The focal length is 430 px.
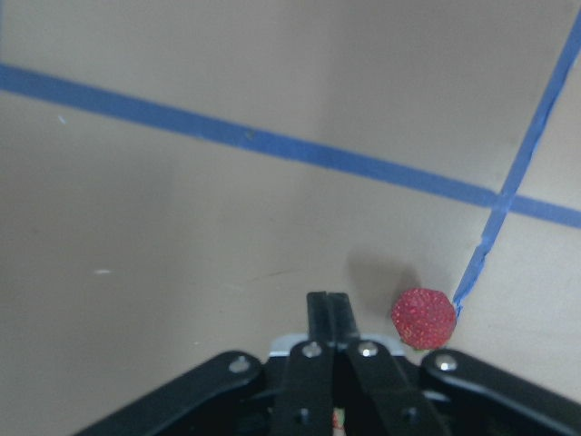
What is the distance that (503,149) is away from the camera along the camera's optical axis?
210 mm

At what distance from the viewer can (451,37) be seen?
0.184m

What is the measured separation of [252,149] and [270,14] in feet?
0.179

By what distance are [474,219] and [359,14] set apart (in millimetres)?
119

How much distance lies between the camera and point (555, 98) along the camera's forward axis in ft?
0.672

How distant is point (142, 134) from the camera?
0.175 meters

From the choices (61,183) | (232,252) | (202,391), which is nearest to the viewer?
(202,391)

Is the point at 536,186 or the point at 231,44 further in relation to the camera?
the point at 536,186

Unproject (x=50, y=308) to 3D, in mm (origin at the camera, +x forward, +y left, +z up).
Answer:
(197, 115, -43)

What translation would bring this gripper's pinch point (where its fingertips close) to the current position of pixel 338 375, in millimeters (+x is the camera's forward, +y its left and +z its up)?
(-39, 0, -6)

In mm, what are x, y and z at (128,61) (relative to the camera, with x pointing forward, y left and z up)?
(163, 65, 60)

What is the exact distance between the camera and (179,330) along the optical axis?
21.5 centimetres

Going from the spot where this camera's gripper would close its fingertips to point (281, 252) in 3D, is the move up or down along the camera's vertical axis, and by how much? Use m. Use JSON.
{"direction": "up", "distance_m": 0.021}

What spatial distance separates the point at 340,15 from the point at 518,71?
0.089 meters

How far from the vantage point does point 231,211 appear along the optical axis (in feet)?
0.640

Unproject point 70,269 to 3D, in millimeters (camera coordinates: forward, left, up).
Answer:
(192, 103, -24)

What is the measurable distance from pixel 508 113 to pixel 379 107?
0.066m

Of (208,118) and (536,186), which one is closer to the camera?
(208,118)

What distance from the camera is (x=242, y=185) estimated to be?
192 millimetres

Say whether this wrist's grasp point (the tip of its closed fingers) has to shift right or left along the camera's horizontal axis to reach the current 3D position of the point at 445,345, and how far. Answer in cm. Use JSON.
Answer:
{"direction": "right", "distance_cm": 3.6}

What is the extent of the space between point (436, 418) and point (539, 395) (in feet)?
0.091

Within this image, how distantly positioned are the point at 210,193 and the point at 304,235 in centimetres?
5.0

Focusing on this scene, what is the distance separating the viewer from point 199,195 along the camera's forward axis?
0.190 meters

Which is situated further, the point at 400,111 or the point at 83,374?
the point at 83,374

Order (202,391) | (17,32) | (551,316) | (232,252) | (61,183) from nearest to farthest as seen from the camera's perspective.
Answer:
1. (202,391)
2. (17,32)
3. (61,183)
4. (232,252)
5. (551,316)

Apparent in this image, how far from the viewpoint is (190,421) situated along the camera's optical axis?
8.0cm

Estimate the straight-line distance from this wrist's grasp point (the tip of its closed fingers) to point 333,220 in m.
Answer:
0.061
